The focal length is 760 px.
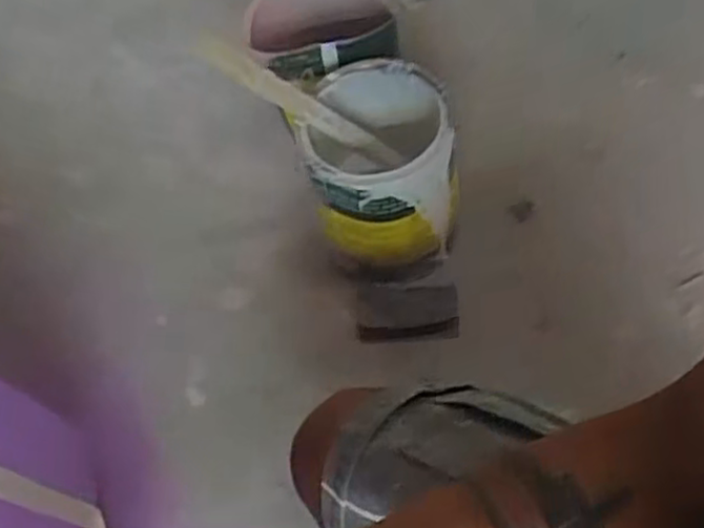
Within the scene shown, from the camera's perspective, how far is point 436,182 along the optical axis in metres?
0.776

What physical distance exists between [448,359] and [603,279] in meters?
0.205

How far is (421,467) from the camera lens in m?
0.543

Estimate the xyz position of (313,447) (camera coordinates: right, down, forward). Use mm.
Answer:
(-33, 157, 652)

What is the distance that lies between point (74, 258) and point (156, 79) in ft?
0.949

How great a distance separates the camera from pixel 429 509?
442 millimetres

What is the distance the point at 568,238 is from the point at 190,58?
60.5 centimetres

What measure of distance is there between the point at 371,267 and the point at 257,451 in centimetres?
24.6

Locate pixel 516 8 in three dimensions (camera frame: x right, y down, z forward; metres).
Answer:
(0.214, -0.332, 0.989)

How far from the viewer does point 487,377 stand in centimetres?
86.2

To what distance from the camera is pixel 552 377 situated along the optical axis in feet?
2.808

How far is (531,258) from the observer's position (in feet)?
2.993

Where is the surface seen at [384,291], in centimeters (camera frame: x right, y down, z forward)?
(3.7, 3.2, 88.5)

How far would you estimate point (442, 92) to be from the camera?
78.8cm

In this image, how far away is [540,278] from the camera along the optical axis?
0.899 m

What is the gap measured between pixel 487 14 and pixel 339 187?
1.193 feet

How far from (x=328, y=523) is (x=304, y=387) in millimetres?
297

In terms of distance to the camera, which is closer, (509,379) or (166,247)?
(509,379)

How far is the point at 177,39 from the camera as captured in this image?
43.24 inches

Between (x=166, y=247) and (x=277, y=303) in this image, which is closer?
(x=277, y=303)

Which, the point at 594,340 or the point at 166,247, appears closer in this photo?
the point at 594,340
